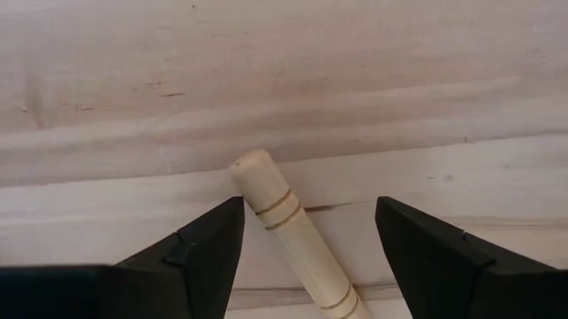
### Would the tool's pointing direction hit within 0.013m of the wooden handle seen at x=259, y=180? (Y/N)
N

### please estimate depth for the wooden handle
about 0.106m

